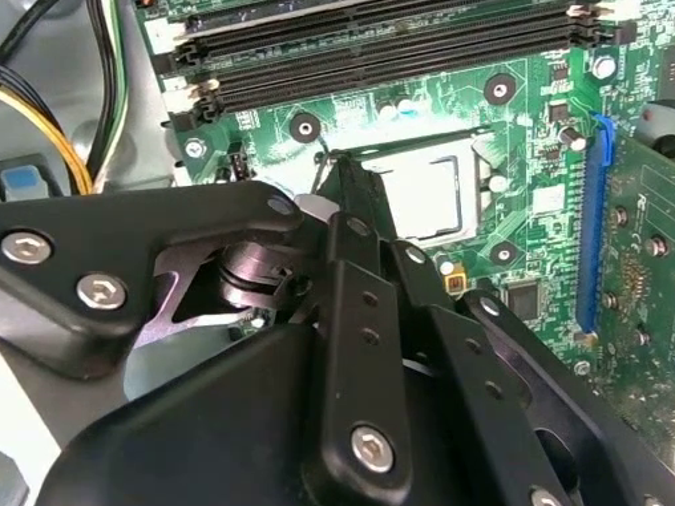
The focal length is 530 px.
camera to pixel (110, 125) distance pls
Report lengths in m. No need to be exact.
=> ~0.19 m
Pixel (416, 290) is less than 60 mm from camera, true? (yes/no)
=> no
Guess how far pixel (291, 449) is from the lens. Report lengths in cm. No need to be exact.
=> ~7 cm
